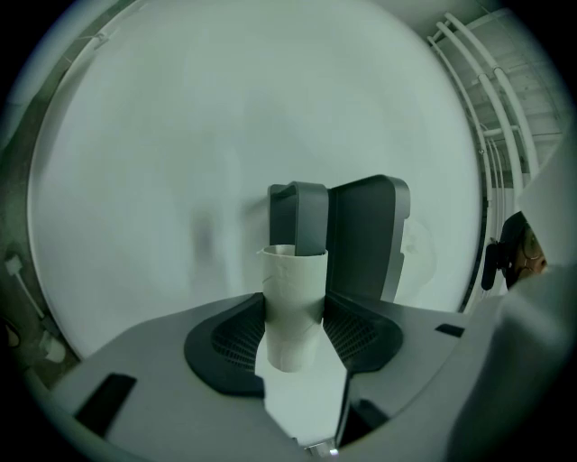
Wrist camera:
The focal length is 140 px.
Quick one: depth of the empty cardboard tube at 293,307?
7.4 centimetres
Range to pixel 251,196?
14.3 centimetres
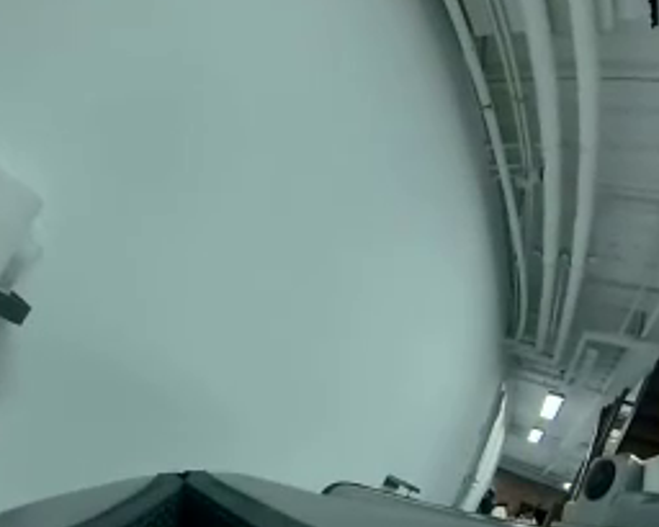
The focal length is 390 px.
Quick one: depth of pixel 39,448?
35.0 centimetres
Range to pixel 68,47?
34.4 centimetres
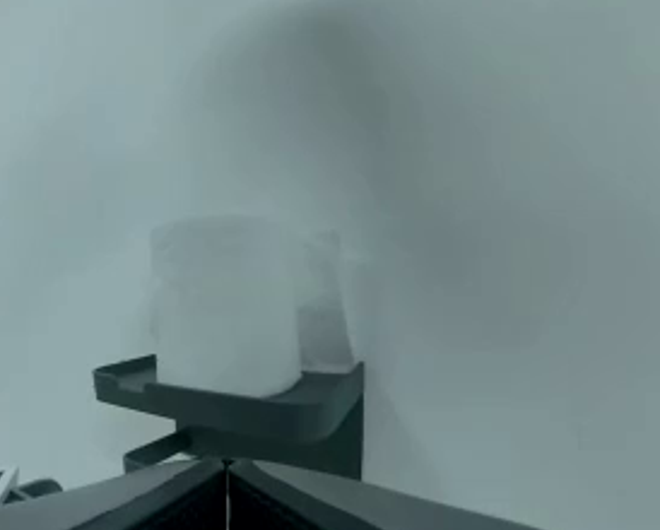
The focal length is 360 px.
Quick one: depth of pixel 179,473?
8.7 centimetres
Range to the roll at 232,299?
19.3 centimetres
